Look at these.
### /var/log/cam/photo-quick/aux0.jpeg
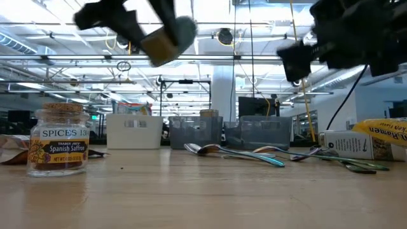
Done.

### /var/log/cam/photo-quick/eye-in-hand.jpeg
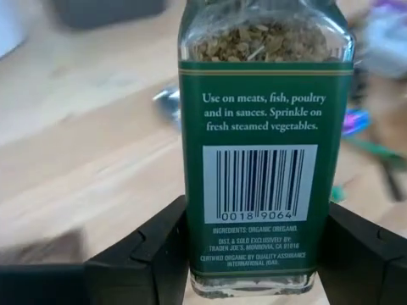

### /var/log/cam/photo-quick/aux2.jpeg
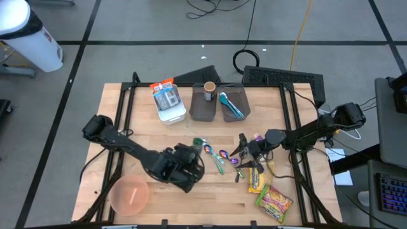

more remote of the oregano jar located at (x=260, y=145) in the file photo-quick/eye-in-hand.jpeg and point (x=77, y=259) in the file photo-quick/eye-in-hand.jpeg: point (x=77, y=259) in the file photo-quick/eye-in-hand.jpeg
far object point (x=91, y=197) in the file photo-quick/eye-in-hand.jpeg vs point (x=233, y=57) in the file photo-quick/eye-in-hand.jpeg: point (x=91, y=197) in the file photo-quick/eye-in-hand.jpeg
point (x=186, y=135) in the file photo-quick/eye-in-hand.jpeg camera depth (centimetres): 7
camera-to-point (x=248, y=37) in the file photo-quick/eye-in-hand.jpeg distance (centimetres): 6
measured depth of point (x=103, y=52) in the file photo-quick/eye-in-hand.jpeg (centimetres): 29
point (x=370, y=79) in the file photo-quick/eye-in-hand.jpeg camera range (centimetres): 33
